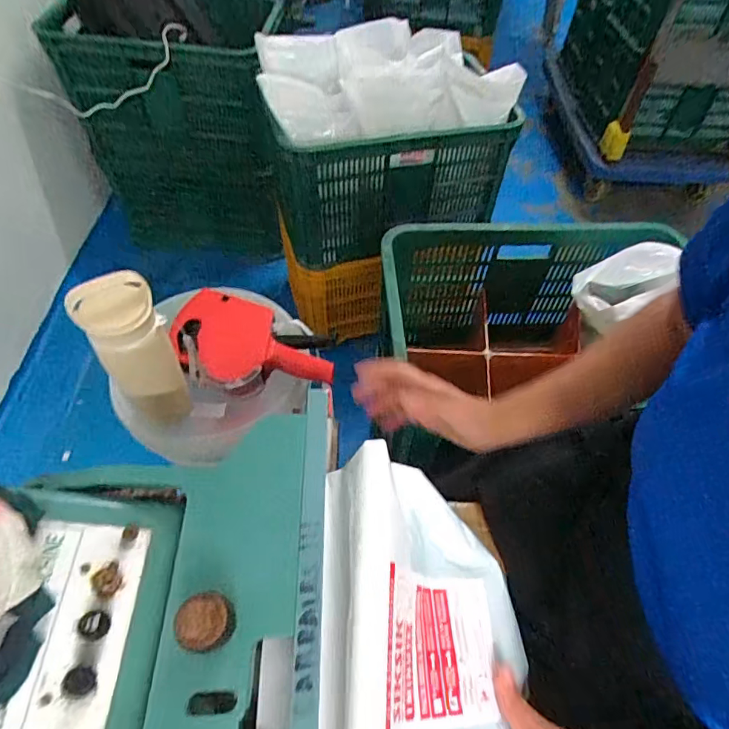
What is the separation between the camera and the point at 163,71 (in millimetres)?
1095

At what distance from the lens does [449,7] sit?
6.459 ft

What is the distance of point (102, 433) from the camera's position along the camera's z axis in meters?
1.24

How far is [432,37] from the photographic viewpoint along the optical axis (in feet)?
3.54

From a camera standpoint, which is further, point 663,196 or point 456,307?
point 663,196

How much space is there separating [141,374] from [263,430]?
20.3 cm

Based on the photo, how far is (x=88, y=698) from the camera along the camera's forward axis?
28.6 centimetres

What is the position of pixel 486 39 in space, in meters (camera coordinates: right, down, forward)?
(0.458, -1.201, 1.777)

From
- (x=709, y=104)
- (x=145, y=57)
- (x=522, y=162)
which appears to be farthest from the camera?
(x=522, y=162)

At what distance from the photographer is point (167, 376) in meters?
0.53

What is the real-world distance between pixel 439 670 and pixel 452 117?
105.7 cm

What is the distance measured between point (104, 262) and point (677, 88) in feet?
6.25

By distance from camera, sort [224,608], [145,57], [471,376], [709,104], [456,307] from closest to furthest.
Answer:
[224,608]
[471,376]
[456,307]
[145,57]
[709,104]

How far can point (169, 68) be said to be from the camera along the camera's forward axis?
1.10 metres

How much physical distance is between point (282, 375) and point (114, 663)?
14.94 inches

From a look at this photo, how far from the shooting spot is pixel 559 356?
2.591ft

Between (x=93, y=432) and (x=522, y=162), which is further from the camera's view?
(x=522, y=162)

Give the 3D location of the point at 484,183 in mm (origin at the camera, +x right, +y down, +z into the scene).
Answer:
(276, -411, 1081)

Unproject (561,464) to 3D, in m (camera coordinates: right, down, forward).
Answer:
(0.214, 0.108, 0.494)

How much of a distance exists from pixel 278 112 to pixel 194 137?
17.04 inches

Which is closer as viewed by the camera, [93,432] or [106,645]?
[106,645]

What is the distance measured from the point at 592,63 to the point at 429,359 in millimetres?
1413

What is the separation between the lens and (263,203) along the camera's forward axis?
144.5 centimetres
